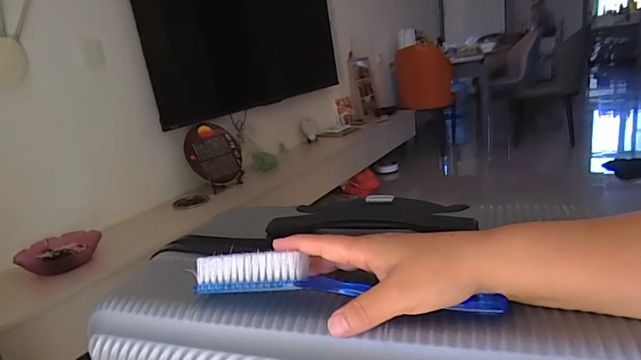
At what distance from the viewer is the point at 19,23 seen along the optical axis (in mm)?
1555

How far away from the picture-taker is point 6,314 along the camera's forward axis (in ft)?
4.49

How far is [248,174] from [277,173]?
18.3 centimetres

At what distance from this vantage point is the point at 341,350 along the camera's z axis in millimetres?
304

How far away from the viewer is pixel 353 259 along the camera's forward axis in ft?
1.07

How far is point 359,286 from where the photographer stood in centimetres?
33.8

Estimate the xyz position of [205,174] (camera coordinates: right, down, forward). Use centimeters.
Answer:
(-60.5, -2.7, 227.5)

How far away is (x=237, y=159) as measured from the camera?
246.2 centimetres

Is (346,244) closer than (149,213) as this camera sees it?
Yes

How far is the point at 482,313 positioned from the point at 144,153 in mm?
2082

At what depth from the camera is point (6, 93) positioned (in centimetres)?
159.4

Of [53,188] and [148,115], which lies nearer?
[53,188]

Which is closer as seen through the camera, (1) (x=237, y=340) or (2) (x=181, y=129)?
(1) (x=237, y=340)

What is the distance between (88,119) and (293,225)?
1759mm

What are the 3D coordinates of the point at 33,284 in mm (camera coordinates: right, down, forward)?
(-972, 353, 1465)

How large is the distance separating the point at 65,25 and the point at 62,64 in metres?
0.15

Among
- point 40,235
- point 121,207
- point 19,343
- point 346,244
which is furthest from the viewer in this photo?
point 121,207

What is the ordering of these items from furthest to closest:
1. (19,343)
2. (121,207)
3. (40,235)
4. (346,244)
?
(121,207), (40,235), (19,343), (346,244)

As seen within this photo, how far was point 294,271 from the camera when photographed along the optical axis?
1.107 feet

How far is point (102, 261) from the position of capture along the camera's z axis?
1.66m

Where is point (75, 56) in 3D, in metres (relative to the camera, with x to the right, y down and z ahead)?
(-1.014, -0.512, 1.791)

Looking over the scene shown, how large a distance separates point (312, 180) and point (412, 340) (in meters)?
2.37

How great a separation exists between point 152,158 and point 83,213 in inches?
15.78
